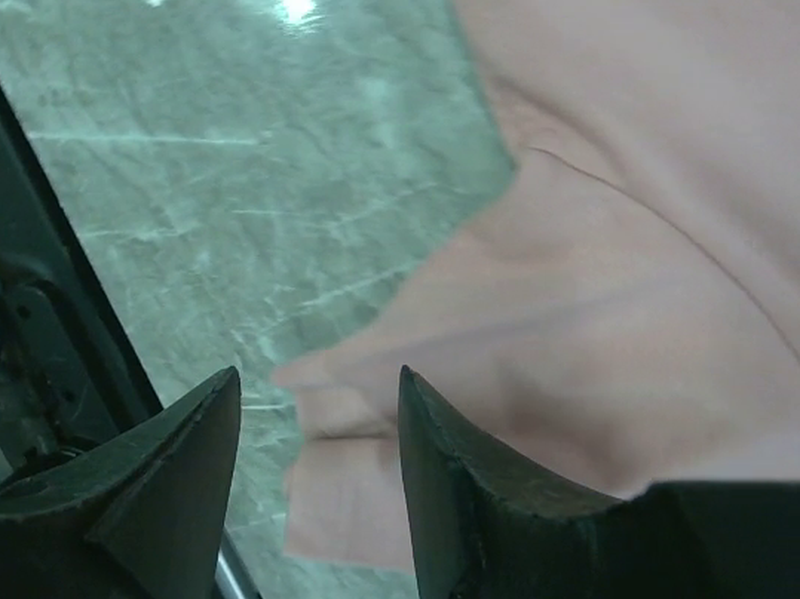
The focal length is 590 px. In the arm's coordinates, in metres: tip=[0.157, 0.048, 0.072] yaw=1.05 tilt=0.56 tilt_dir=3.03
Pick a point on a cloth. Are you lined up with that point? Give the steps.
Cloth: pixel (607, 320)
Where the gripper would land: (369, 299)
Gap right in the picture ≈ 0.080 m
Gap up in the picture ≈ 0.000 m
Picture right, in the arm's axes = (cos(yaw), sin(yaw)) = (cos(1.05), sin(1.05)) = (0.498, 0.867)
Picture up, in the arm's axes = (-sin(yaw), cos(yaw)) = (-0.867, 0.498)
Move = gap right · picture right + gap up · picture up = 0.080 · (0.498, 0.867) + 0.000 · (-0.867, 0.498) = (0.040, 0.069) m
Target = tip + move = (0.157, 0.048) + (0.040, 0.069) = (0.197, 0.117) m
Length of the move = √(0.040² + 0.069²) = 0.080 m
Lined up (within 0.02 m)? 0.080 ≥ 0.02, so no
